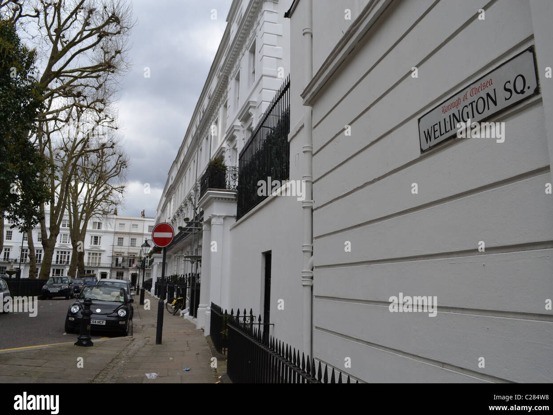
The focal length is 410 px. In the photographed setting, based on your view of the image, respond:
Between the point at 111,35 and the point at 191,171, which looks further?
the point at 191,171

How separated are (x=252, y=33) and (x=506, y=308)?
16.4 metres

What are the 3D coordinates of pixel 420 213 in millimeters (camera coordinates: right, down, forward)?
(1117, 44, 3200)

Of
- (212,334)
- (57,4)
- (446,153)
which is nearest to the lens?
(446,153)

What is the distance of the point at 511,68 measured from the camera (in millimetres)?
2397

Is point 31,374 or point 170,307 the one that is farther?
point 170,307

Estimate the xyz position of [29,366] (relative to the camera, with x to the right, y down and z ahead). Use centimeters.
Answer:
(-427, 275, 721)

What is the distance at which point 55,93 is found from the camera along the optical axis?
63.1 ft

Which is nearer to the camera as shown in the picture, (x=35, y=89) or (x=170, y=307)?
(x=35, y=89)

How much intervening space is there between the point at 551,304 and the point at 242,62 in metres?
17.4

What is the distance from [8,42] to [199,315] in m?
10.5

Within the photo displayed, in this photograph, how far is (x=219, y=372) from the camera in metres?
7.65

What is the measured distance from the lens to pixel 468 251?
266cm

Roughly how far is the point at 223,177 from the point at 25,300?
1982 cm

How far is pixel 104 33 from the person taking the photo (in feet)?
61.4

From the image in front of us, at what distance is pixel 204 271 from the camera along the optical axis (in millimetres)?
14308

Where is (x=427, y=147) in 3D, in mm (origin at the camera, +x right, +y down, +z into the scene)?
(1140, -454, 3132)

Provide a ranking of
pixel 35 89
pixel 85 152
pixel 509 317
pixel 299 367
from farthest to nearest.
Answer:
pixel 85 152
pixel 35 89
pixel 299 367
pixel 509 317

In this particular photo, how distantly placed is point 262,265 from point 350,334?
4.90m

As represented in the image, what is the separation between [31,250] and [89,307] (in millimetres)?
27777

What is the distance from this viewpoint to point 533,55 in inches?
88.5

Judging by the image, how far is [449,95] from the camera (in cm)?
294
